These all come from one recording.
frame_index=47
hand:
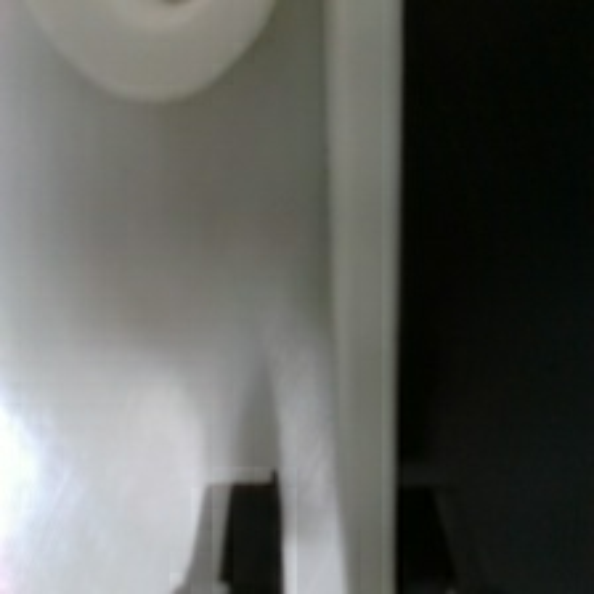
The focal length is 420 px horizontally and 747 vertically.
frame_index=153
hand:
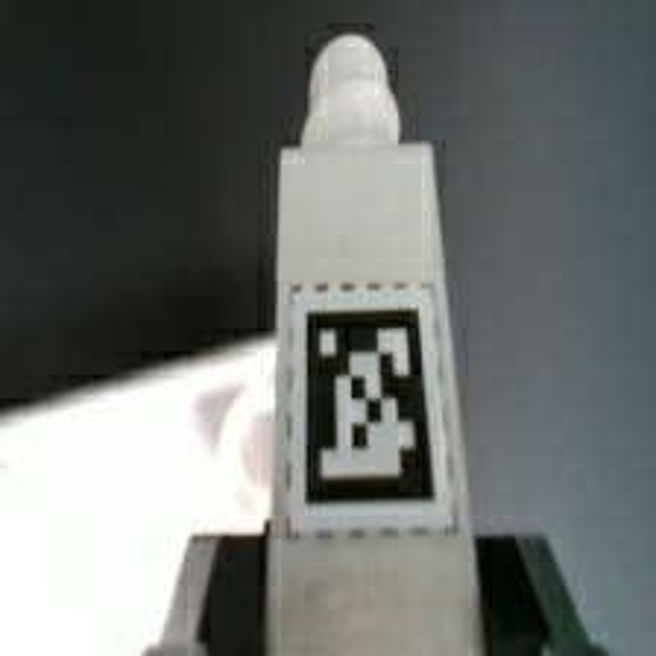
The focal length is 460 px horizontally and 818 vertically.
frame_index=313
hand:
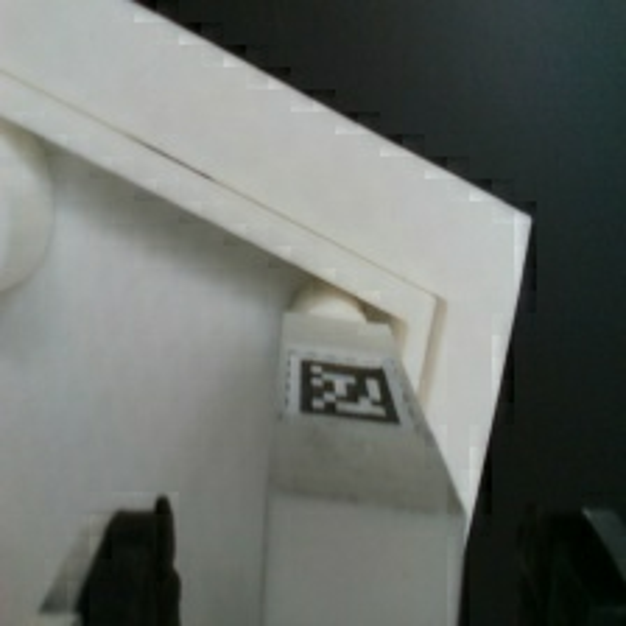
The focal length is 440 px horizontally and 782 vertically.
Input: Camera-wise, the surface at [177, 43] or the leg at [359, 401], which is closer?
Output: The leg at [359, 401].
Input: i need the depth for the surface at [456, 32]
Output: ~15.6 cm.
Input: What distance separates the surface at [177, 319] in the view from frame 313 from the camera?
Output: ~16.1 cm.
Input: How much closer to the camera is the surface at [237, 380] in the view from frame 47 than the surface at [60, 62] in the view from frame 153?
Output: 12.4 cm.
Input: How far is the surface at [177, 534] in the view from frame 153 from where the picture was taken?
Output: ~19.8 cm.
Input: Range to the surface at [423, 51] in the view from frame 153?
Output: ~21.4 cm.
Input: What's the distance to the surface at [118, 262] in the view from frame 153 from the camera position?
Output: ~20.0 cm.
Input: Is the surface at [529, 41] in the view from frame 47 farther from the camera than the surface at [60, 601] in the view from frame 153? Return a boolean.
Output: False
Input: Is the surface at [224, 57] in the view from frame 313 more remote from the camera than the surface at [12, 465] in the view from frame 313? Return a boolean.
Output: False
